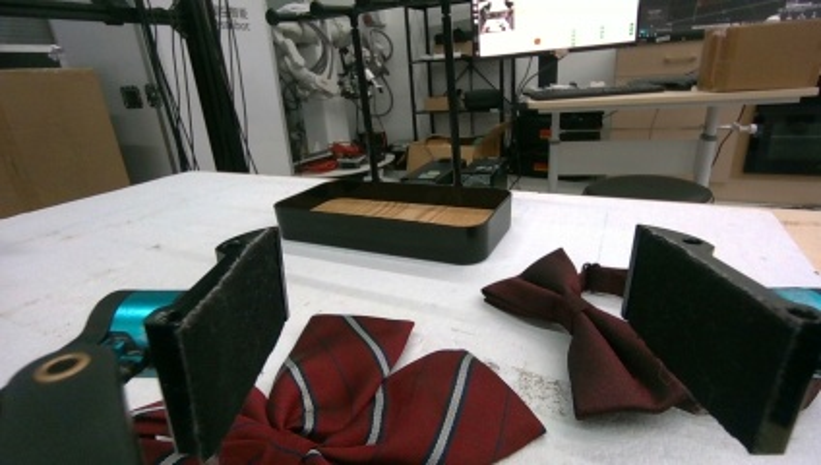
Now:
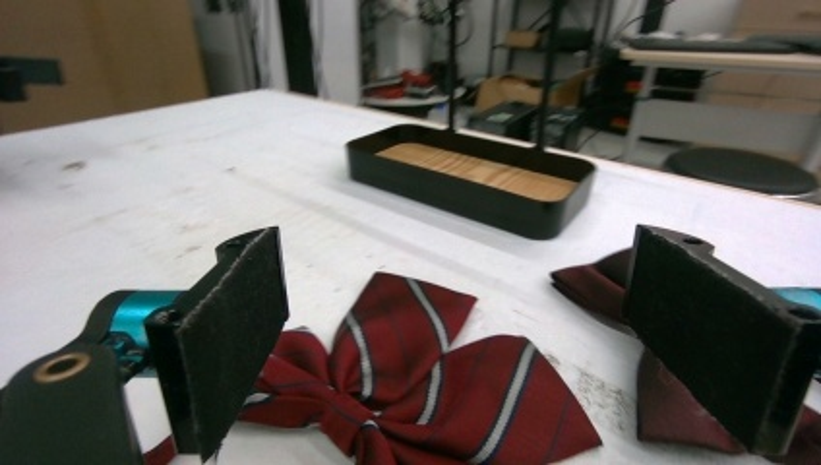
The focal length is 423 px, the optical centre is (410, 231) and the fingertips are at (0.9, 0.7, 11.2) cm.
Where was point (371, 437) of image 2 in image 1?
[316, 463]
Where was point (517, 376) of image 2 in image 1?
[458, 385]
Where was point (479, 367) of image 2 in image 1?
[420, 383]
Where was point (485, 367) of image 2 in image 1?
[426, 382]
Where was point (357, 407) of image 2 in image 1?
[299, 440]
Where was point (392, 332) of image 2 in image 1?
[332, 367]
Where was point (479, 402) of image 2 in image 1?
[423, 415]
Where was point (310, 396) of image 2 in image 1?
[249, 437]
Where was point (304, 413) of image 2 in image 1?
[245, 458]
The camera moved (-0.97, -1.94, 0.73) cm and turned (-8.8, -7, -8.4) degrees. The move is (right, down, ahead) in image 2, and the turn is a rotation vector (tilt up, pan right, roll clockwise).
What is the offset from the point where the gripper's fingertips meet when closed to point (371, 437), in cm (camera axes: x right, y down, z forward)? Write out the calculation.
In image 1: (316, 463)
Lens distortion: small
Corrected for the turn = (316, 463) rotated by (8.8, 7, 8.4) degrees = (348, 370)
Disparity in y = 370 − 437 = -67 px
Pixels from centre = 370 − 231 = 139 px
Depth = (focal length × move down − pixels from centre × move ahead) / disparity = (423 × (-1.94) − 139 × 0.73) / (-67) = (-820.62 − 101.47) / (-67) = -922.09 / (-67) = 13.8 cm
Right of the camera = (x − centre x) × depth / focal length = (371 − 410) × 13.8 / 423 = -1.3 cm
Down from the camera = (y − centre y) × depth / focal length = (437 − 231) × 13.8 / 423 = 6.7 cm
Offset = (right, down, depth) − fingertips = (-1.3, 6.7, 13.8) − (0.9, 0.7, 11.2) = (-2.2, 6.0, 2.6) cm
Would closing now pinch that exact spot? no
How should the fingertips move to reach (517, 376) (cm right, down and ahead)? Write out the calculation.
In image 1: (458, 385)
Lens distortion: small
Corrected for the turn = (458, 385) rotated by (8.8, 7, 8.4) degrees = (490, 326)
Disparity in y = 326 − 376 = -50 px
Pixels from centre = 326 − 231 = 95 px
Depth = (focal length × move down − pixels from centre × move ahead) / disparity = (423 × (-1.94) − 95 × 0.73) / (-50) = (-820.62 − 69.35) / (-50) = -889.97 / (-50) = 17.8 cm
Right of the camera = (x − centre x) × depth / focal length = (517 − 410) × 17.8 / 423 = 4.5 cm
Down from the camera = (y − centre y) × depth / focal length = (376 − 231) × 17.8 / 423 = 6.1 cm
Offset = (right, down, depth) − fingertips = (4.5, 6.1, 17.8) − (0.9, 0.7, 11.2) = (3.6, 5.4, 6.6) cm
Would closing now pinch that exact spot? no
